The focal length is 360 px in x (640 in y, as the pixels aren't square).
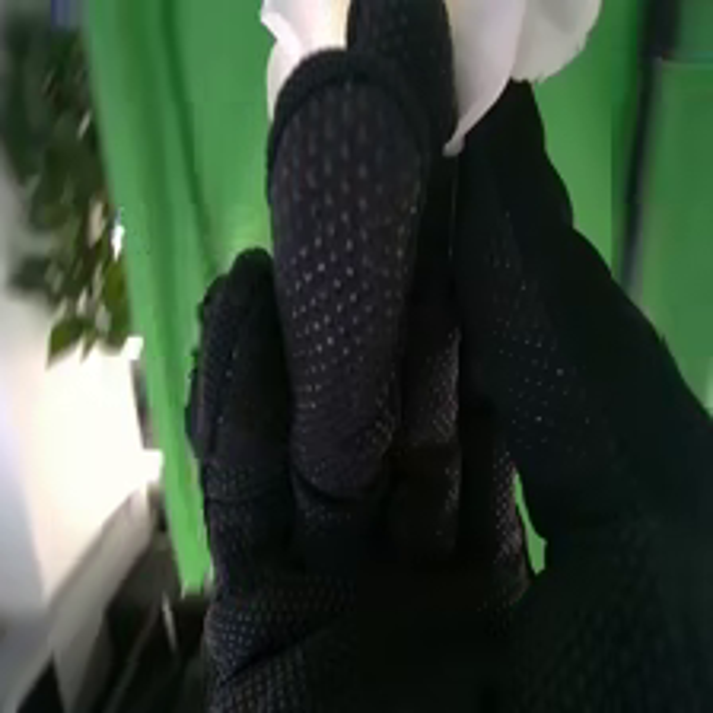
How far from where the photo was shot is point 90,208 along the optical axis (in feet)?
8.137

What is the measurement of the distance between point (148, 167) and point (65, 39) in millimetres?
1710

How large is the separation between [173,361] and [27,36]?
76.30 inches

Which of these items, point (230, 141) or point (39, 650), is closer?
point (230, 141)

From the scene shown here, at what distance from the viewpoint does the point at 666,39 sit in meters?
0.284

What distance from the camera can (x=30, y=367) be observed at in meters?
2.375

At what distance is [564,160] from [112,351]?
2.953 metres

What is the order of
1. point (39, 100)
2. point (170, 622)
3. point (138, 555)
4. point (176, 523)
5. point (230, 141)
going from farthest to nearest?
point (138, 555) → point (170, 622) → point (39, 100) → point (176, 523) → point (230, 141)

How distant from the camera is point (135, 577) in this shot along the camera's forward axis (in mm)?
3210

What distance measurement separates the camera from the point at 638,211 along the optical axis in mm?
313

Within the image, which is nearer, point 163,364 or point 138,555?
point 163,364

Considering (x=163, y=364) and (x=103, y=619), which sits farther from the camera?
(x=103, y=619)

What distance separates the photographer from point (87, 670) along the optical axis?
2.818 meters

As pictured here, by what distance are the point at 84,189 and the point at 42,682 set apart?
198.7 centimetres

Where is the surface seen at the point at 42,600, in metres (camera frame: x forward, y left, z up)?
(2.478, 2.200, -0.960)

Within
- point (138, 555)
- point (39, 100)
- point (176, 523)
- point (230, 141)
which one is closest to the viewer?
point (230, 141)

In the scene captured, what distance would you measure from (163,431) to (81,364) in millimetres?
2028

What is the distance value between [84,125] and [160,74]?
5.384 feet

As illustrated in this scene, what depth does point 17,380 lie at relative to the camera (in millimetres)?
2306

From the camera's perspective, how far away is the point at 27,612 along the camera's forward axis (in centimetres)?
248.3

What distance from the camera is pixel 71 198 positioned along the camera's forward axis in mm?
2359

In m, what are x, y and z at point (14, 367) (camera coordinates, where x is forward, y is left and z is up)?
(2.281, 2.209, -0.048)

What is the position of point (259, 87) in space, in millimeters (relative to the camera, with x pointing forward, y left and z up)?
(1098, 308, 460)
